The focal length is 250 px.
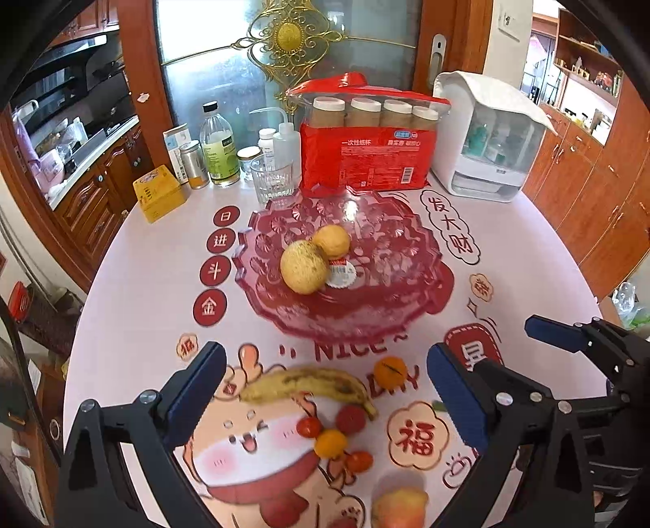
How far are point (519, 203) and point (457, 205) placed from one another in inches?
10.23

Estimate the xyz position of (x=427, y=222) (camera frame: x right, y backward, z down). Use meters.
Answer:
(0.201, -0.444, -0.102)

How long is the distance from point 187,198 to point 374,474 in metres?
0.608

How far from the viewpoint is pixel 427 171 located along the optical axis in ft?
1.555

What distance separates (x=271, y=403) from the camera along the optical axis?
0.257 metres

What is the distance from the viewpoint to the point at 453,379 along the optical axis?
8.0 centimetres

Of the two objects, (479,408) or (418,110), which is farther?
(418,110)

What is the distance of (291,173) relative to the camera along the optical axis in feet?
1.428

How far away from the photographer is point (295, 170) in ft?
1.500

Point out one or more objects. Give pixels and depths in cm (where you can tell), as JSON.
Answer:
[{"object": "tangerine", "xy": [390, 371], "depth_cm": 24.9}, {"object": "orange", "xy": [334, 241], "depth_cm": 34.5}, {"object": "yellow box", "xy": [159, 193], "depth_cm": 42.9}, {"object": "pink glass plate", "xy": [390, 317]}, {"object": "drinking glass", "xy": [272, 181]}, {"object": "round table", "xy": [134, 284], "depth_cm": 34.7}]

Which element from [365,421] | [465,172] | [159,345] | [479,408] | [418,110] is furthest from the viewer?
[465,172]

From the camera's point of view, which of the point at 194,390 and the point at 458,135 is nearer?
the point at 194,390

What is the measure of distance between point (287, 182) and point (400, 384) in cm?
37.9

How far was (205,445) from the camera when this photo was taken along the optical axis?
8.56 inches

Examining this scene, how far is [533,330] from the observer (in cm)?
13.9

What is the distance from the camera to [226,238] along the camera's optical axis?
1.343 ft

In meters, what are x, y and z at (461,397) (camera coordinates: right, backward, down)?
(0.050, -0.073, 0.044)

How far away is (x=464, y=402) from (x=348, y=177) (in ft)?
1.438
